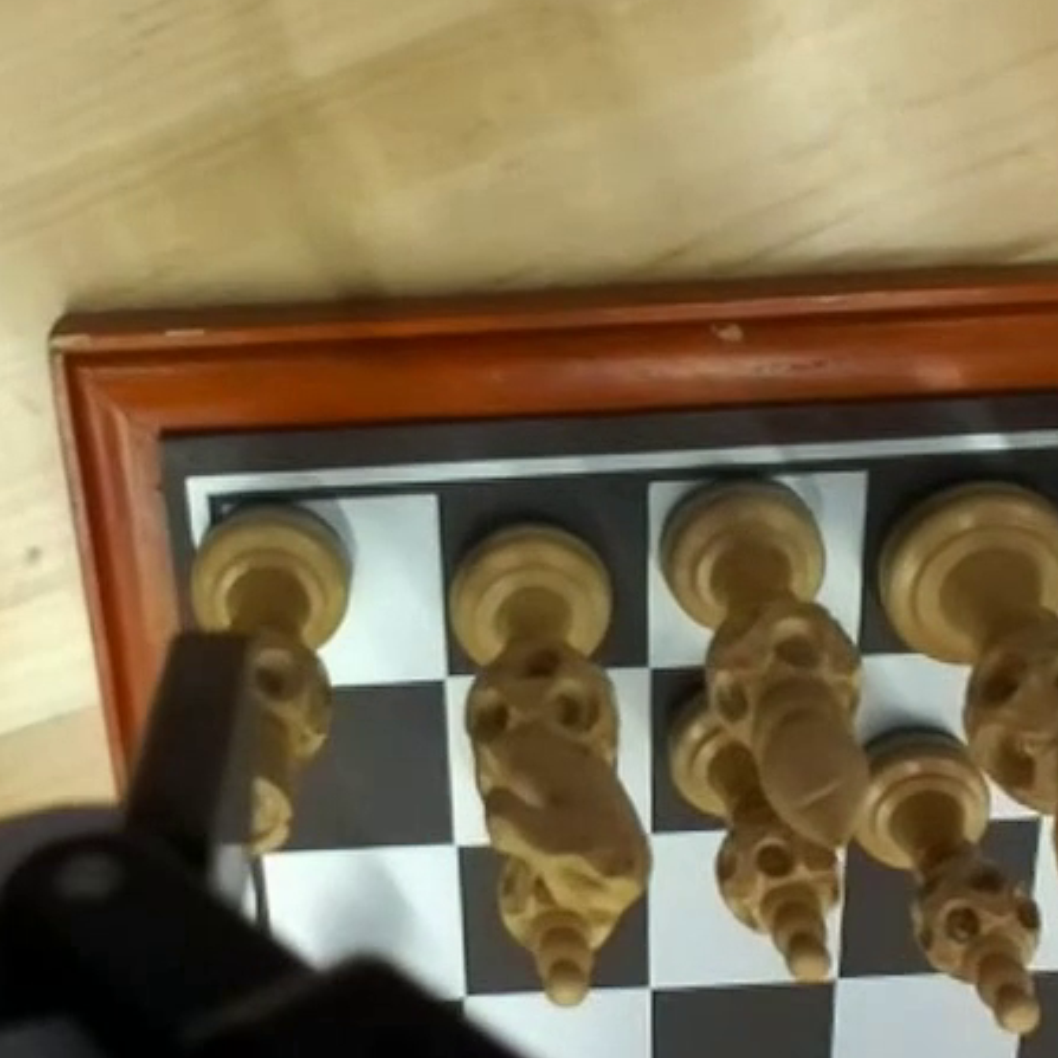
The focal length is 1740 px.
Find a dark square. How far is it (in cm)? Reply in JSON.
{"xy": [744, 1035], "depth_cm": 37.9}
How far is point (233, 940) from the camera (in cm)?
10.8
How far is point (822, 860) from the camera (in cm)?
29.9
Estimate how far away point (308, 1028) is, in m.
0.091
